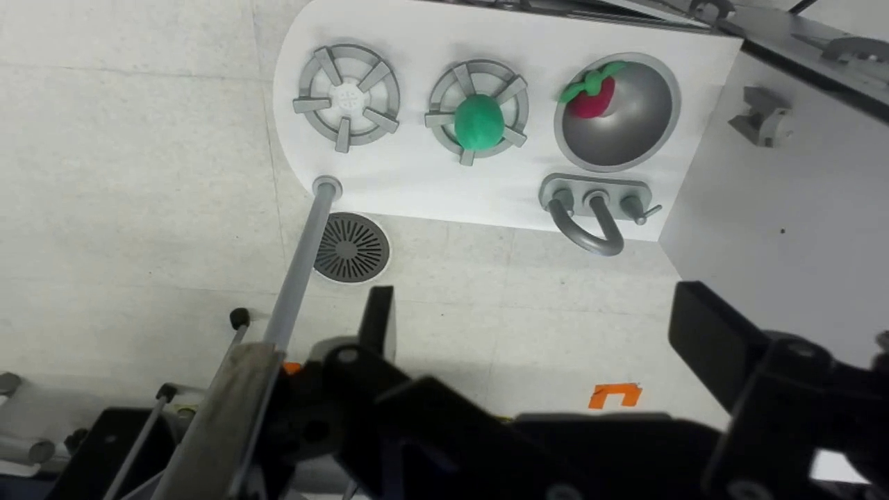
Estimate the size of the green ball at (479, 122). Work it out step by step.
Real size ≈ 6.8 cm
Edge pixels: (479, 94), (479, 150)
Apparent size = 150 − 94 = 56 px
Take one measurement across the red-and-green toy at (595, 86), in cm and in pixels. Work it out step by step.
Real size ≈ 5.1 cm
Edge pixels: (586, 73), (608, 105)
Apparent size = √((608 − 586)² + (105 − 73)²) = 39 px
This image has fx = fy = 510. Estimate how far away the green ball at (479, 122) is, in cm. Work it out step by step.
Distance = focal length × real size / apparent size = 510 × 6.8 / 56 = 61.9 cm
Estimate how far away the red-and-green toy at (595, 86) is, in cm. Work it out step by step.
Distance = focal length × real size / apparent size = 510 × 5.1 / 39 = 66.7 cm
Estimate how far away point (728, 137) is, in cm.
62.5
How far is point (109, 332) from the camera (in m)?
1.580
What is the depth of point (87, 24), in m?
1.078
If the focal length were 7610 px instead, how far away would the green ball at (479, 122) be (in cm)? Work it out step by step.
Distance = focal length × real size / apparent size = 7610 × 6.8 / 56 = 924.1 cm
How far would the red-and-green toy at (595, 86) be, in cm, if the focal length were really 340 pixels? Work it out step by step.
Distance = focal length × real size / apparent size = 340 × 5.1 / 39 = 44.5 cm
